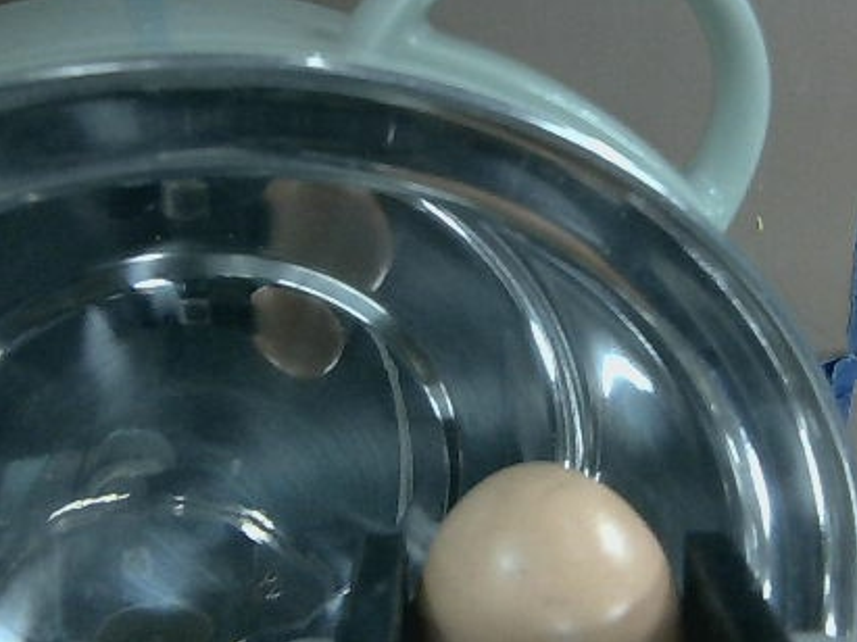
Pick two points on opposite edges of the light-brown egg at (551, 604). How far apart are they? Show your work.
Real size ≈ 3.8 cm
Endpoints: (418, 604), (676, 604)
Size in the image = 676 - 418 = 258 px
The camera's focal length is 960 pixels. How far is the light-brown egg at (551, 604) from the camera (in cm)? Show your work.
Distance from the camera = focal length * real size / size in the image = 960 * 3.8 / 258 = 14.1 cm
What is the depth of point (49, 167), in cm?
12.6
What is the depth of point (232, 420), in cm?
22.6
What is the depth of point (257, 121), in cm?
12.9
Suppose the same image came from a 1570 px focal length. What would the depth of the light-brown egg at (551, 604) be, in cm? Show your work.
Distance from the camera = focal length * real size / size in the image = 1570 * 3.8 / 258 = 23.1 cm
